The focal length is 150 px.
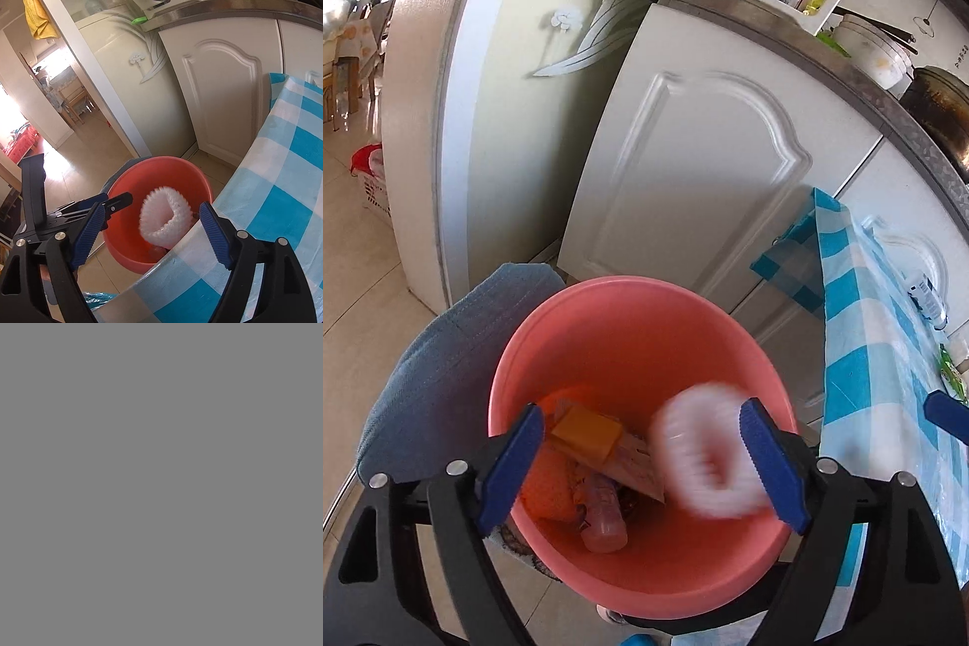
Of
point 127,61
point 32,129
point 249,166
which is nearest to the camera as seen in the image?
point 249,166

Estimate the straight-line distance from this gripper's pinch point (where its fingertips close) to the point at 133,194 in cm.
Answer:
24.0

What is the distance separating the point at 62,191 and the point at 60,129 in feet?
4.04

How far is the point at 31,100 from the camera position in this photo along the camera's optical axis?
146.3 centimetres

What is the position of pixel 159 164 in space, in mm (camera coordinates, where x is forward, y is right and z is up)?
(328, -5, -6)

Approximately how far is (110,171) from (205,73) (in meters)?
1.00

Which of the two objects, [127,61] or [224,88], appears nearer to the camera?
[224,88]

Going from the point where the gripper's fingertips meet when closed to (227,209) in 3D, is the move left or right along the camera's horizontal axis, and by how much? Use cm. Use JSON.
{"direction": "right", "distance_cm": 6.8}

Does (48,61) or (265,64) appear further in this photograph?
(48,61)

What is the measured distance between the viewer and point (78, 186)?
1.22m

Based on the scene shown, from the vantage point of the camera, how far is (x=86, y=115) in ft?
7.79

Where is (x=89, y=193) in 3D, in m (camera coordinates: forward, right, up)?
(1.110, -0.571, -0.254)

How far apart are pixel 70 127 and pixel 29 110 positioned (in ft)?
2.57

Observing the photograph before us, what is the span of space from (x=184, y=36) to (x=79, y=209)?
1.755 ft

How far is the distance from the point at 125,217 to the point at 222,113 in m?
0.48

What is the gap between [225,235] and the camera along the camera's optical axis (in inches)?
2.87

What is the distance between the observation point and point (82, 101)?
219.5 cm

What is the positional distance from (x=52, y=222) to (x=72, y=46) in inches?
19.03

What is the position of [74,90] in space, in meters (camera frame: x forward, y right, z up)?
(1.876, -1.294, 1.091)

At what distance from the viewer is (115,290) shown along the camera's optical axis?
53.9 centimetres

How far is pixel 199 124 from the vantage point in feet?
2.21

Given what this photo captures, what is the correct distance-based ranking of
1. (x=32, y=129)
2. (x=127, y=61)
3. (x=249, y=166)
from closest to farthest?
1. (x=249, y=166)
2. (x=127, y=61)
3. (x=32, y=129)

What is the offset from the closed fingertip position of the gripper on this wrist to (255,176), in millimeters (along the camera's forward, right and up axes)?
(10, 104, 25)

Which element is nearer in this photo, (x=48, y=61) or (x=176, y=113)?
(x=176, y=113)

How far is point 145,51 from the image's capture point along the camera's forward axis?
19.56 inches

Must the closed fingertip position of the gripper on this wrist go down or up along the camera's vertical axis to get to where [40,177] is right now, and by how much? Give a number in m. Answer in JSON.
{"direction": "up", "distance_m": 0.022}

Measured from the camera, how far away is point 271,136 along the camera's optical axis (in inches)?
6.19
